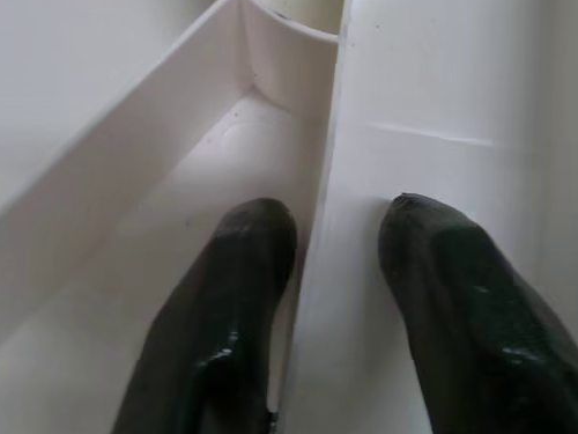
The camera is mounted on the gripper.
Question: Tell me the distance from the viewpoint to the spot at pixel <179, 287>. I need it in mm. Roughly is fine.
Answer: ~72 millimeters

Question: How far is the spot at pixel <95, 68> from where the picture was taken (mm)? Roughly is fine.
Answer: ~130 millimeters

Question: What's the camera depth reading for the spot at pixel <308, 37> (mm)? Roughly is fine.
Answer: ~98 millimeters

